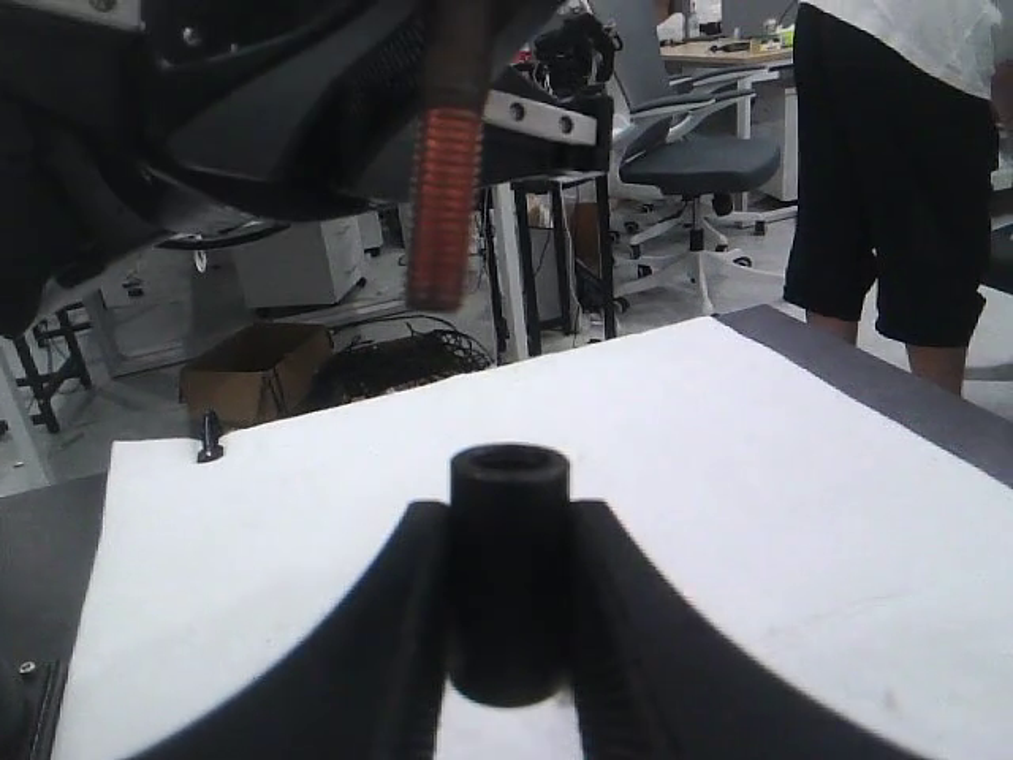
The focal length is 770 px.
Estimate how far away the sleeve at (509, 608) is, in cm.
10.6
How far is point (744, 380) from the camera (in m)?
0.696
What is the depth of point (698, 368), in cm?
72.8
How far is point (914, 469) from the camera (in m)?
0.550
